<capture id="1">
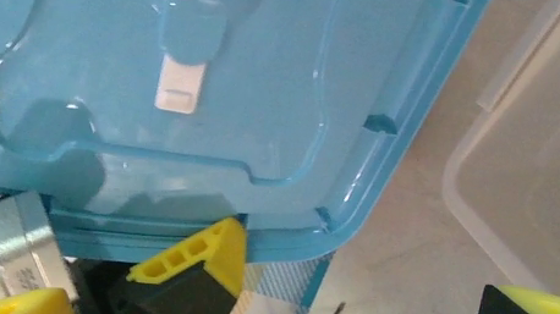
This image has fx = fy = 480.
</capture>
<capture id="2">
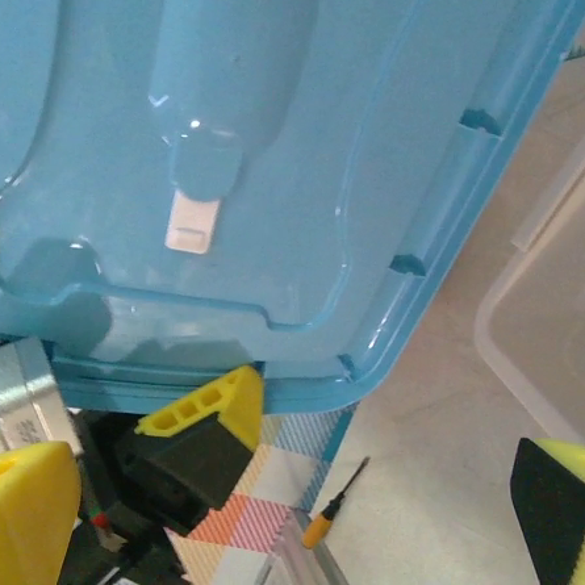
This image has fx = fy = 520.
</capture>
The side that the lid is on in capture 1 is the left.
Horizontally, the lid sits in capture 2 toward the left.
